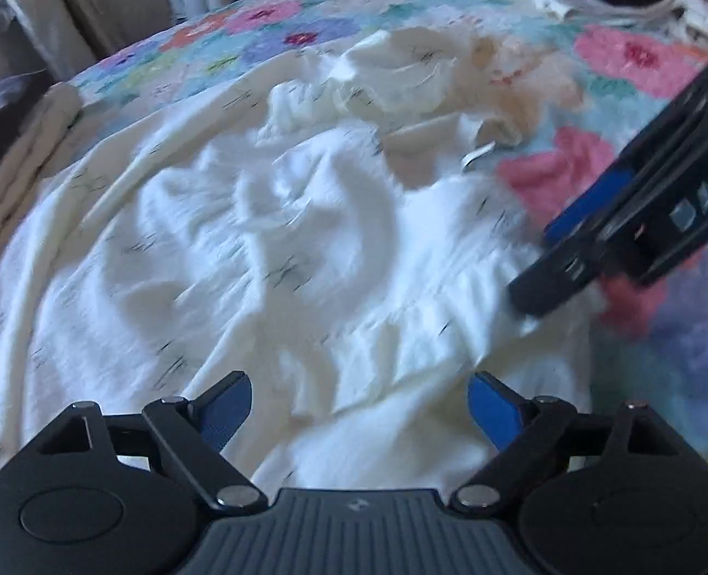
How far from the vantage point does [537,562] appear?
0.043 m

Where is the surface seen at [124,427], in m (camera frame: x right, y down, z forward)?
(-0.055, 0.033, 0.083)

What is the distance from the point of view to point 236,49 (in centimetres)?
51.9

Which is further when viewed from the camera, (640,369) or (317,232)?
(317,232)

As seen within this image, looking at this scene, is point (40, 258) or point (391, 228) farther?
point (40, 258)

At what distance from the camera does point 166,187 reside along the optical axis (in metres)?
0.309

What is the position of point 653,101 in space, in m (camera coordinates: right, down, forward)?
(0.274, -0.172, 0.272)

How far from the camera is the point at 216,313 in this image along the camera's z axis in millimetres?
236

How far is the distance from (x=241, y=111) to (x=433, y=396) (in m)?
0.314

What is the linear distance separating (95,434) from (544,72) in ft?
1.365

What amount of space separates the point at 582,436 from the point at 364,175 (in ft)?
0.702

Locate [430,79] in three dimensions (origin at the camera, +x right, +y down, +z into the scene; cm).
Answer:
(6.1, -16.6, 29.3)

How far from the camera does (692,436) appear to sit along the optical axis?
13.4cm

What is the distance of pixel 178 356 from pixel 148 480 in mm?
177

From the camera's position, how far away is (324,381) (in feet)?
0.645

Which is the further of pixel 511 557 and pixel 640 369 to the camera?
pixel 640 369

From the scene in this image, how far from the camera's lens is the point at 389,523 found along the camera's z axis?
0.056 metres

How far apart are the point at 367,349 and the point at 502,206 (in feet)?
0.336

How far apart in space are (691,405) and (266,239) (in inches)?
10.22

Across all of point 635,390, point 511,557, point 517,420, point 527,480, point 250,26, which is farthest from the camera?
point 250,26

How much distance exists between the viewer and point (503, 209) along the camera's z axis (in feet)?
0.665

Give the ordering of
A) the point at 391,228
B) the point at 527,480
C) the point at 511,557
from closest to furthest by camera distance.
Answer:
the point at 511,557 < the point at 527,480 < the point at 391,228

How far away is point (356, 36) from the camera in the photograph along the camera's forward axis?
449mm
